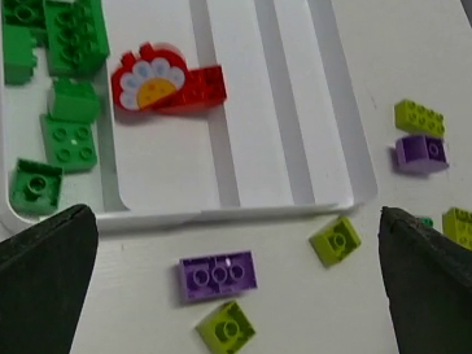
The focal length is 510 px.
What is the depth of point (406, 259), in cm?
12.1
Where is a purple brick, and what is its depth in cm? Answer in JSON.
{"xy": [215, 275], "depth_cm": 41.0}
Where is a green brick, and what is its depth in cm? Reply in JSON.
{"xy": [227, 330], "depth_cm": 40.2}
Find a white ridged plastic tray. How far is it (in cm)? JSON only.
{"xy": [282, 152], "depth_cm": 49.9}
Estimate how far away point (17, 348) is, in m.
0.10
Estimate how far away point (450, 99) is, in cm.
69.1
